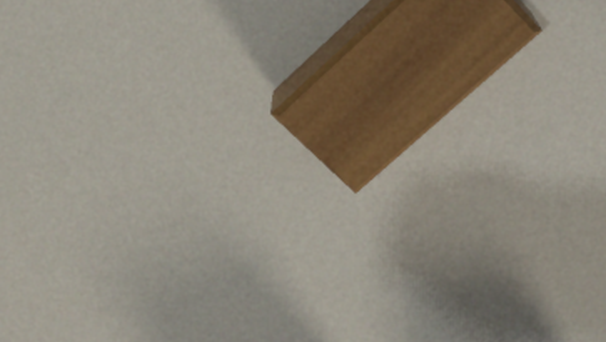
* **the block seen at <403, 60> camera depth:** 0.25 meters.
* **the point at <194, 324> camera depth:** 0.30 meters.
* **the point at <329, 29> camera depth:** 0.27 meters.
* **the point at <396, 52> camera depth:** 0.25 meters.
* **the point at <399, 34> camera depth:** 0.25 meters.
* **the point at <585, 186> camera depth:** 0.28 meters.
